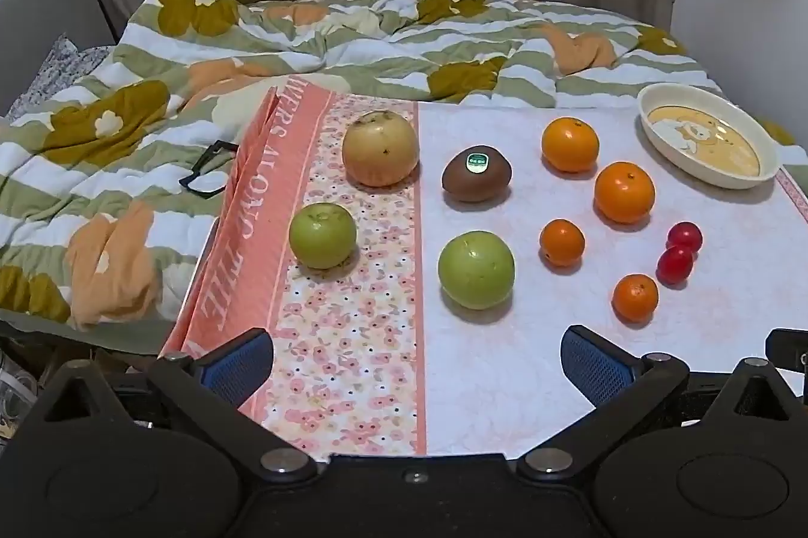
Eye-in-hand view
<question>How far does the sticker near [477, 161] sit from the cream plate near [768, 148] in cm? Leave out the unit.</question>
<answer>40</answer>
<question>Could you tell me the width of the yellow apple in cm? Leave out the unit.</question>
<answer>7</answer>
